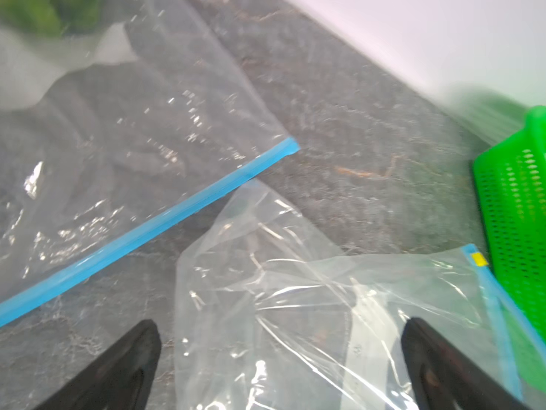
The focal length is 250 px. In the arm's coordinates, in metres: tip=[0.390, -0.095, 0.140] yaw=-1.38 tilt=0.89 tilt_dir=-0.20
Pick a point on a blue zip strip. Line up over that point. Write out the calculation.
Blue zip strip: at (19, 304)
Spot straight below the gripper: (210, 308)
Gap right in the picture ≈ -0.116 m
Gap up in the picture ≈ 0.007 m
Picture right, in the arm's axes = (cos(yaw), sin(yaw)) = (cos(-1.38), sin(-1.38)) = (0.190, -0.982)
Picture up, in the arm's axes = (-sin(yaw), cos(yaw)) = (0.982, 0.190)
Move = gap right × picture right + gap up × picture up = -0.116 × (0.190, -0.982) + 0.007 × (0.982, 0.190) = (-0.015, 0.115) m
Goal = tip + move = (0.390, -0.095) + (-0.015, 0.115) = (0.375, 0.020) m
Length of the move = √((-0.015)² + 0.115²) = 0.116 m
Lined up before moving (within 0.02 m)? 0.116 ≥ 0.02, so no
